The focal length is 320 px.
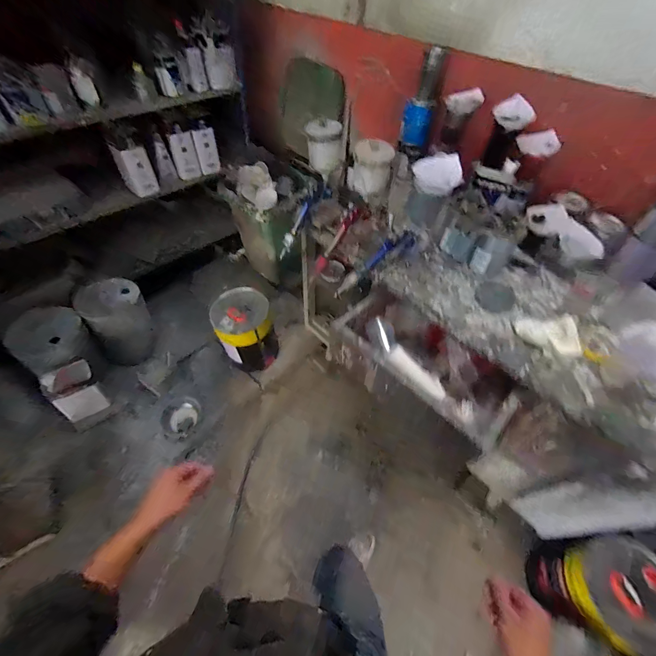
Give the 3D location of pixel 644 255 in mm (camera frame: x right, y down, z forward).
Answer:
(819, -188, 821)

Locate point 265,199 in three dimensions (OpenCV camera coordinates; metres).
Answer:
(-0.305, -0.632, 1.553)

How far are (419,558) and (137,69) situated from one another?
2.119 meters

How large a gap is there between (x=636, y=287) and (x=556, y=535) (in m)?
0.792

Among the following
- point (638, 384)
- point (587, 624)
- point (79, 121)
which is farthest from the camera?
point (79, 121)

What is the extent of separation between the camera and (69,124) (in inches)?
45.55

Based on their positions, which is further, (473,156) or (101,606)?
(473,156)

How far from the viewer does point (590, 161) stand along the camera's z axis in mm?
920

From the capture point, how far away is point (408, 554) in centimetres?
122.8

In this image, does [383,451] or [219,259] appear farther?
[219,259]

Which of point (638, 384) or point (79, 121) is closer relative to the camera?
point (638, 384)

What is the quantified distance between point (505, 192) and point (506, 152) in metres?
0.166

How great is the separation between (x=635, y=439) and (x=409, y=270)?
2.107 ft

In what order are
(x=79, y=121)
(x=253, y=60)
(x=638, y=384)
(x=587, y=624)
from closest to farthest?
(x=638, y=384) < (x=587, y=624) < (x=79, y=121) < (x=253, y=60)

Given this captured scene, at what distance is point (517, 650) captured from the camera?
0.416 m

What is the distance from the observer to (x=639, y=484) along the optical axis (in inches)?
27.62

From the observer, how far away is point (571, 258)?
2.912 ft

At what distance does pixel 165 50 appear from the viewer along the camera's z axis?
1.186 m

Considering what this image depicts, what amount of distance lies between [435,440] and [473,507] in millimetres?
276

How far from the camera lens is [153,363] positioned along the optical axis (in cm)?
161.0

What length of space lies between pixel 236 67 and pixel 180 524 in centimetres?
192.3

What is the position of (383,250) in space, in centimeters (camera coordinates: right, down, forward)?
(16.3, -22.7, 93.0)

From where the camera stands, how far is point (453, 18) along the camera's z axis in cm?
92.5
